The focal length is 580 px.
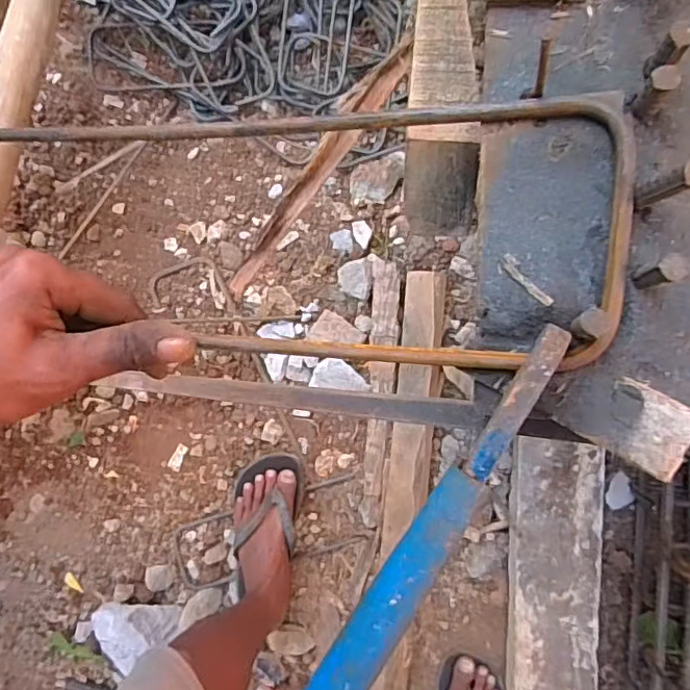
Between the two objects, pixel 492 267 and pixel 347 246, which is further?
pixel 347 246

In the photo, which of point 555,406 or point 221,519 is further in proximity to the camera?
point 221,519

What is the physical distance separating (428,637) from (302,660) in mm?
223

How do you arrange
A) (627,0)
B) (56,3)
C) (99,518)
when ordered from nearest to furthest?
(627,0), (56,3), (99,518)

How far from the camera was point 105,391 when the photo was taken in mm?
1005

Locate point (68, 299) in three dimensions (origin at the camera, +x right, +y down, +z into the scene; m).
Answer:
(-0.139, -0.023, 0.287)

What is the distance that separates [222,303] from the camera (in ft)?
3.38

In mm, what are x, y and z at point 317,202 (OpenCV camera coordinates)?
(-49, -257, 1034)

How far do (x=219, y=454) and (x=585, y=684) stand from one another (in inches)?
27.05

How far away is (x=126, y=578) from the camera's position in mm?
1003

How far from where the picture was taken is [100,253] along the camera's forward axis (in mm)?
1026

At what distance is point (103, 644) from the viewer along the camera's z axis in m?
0.96

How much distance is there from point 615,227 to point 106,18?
3.680ft

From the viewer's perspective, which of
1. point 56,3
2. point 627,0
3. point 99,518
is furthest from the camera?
point 99,518

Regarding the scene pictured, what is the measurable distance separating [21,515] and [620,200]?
3.356ft

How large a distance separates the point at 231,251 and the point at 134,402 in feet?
1.04

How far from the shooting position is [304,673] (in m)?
1.04

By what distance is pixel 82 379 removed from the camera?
28.0cm

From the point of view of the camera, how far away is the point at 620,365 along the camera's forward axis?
0.814ft

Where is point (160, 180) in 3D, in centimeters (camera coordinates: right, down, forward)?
(-33.6, -30.0, 103.9)

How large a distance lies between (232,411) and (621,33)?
89.4 cm

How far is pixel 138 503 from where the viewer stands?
1.03 m

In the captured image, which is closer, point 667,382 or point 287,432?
point 667,382
